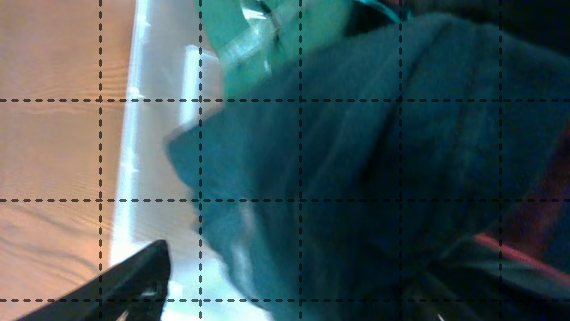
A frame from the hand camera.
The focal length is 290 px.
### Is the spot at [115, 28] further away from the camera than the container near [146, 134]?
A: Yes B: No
A: Yes

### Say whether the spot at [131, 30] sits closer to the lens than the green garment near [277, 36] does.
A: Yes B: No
B: No

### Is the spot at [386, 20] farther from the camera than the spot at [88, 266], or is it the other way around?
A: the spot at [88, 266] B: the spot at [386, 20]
A: the spot at [88, 266]

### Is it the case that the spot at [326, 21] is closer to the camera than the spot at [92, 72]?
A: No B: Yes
B: Yes

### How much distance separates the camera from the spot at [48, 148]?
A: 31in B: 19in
B: 19in

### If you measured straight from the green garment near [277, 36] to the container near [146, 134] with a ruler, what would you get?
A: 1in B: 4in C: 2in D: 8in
B: 4in

